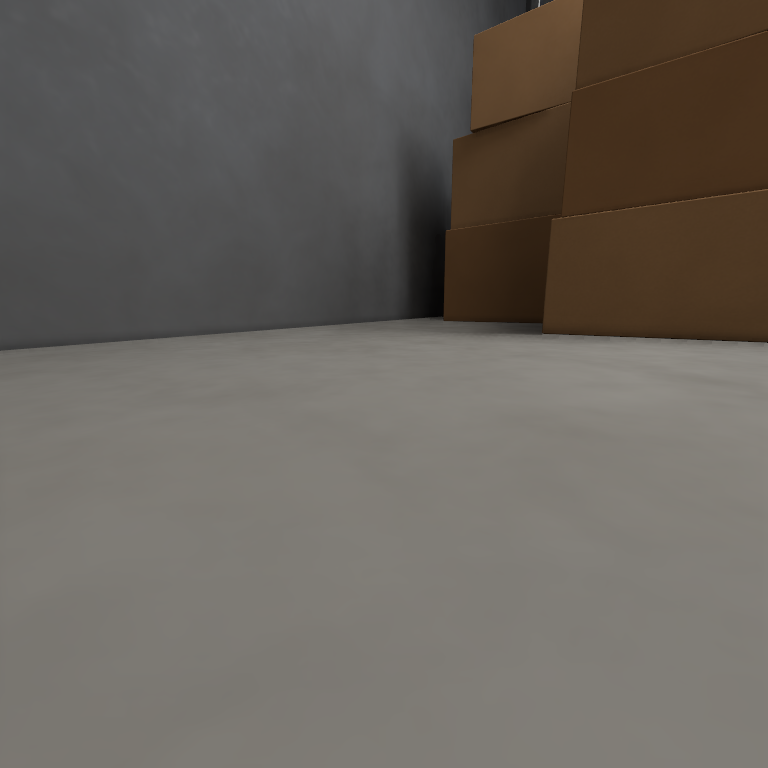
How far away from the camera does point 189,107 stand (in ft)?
4.41

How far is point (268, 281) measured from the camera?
5.574ft

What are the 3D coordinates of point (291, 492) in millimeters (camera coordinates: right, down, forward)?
(-61, 71, 236)

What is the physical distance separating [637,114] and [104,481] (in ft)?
5.04

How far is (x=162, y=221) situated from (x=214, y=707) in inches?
62.55

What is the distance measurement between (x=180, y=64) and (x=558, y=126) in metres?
1.67

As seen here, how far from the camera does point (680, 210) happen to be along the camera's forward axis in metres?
1.05

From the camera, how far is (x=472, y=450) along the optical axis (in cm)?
29.9

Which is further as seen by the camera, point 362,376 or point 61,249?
point 61,249

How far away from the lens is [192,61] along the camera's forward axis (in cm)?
133.2

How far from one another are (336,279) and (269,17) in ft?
3.68

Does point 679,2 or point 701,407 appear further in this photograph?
point 679,2

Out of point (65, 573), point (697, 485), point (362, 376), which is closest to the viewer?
point (65, 573)

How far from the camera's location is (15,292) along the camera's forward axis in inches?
41.10

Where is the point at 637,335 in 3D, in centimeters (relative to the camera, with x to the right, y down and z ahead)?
(82.3, -15.8, 116.6)

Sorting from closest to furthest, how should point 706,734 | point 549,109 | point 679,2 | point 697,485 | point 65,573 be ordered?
point 706,734
point 65,573
point 697,485
point 679,2
point 549,109

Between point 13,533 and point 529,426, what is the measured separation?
383 millimetres

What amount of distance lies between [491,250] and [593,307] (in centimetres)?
97.8

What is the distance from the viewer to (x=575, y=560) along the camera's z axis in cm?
17.1

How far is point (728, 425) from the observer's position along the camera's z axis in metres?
0.35

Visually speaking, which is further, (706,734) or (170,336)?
(170,336)

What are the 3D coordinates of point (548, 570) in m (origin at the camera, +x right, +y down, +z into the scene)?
(0.075, 0.086, 0.165)

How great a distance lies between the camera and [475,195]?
6.826 feet
